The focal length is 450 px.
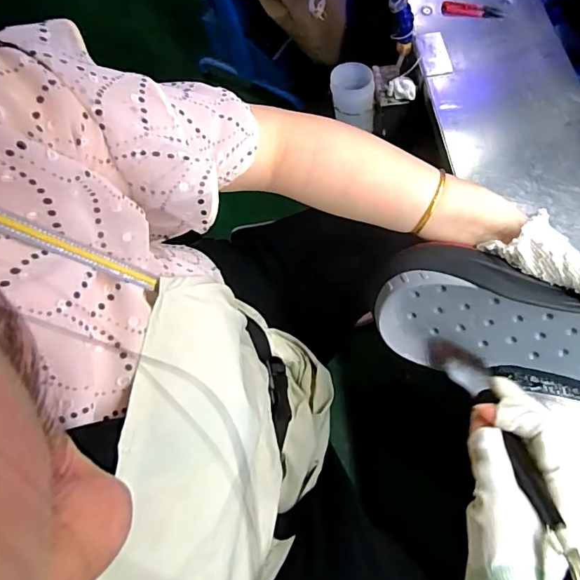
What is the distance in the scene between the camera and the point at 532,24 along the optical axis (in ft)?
2.042

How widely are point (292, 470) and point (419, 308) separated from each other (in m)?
0.196

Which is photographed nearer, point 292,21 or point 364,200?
point 364,200

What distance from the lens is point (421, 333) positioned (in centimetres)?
40.1

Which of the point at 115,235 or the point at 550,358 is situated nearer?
the point at 115,235

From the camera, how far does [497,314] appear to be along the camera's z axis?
35.5cm

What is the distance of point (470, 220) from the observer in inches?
13.69

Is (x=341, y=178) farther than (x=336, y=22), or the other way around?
(x=336, y=22)

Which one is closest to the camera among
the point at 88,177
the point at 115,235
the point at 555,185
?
the point at 88,177

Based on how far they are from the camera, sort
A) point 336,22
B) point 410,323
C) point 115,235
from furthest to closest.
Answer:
point 336,22 > point 410,323 > point 115,235

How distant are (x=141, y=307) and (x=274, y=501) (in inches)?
7.69

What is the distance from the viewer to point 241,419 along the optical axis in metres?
0.317

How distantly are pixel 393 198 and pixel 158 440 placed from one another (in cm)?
22.5

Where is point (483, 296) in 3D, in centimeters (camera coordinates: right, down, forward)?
(15.6, 0.5, 34.9)

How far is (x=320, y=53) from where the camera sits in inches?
40.64

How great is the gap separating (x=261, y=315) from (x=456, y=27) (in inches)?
21.89

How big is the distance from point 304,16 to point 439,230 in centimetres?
80.9

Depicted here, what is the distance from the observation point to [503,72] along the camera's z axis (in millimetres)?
611

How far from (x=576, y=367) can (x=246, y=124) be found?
329mm

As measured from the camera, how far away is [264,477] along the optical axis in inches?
15.13

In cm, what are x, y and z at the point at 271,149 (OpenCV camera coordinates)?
(-1.3, -11.0, 34.4)

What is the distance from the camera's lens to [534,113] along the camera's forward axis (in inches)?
22.82

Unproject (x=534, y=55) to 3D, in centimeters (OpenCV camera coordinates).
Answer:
(38.7, -37.1, 60.9)
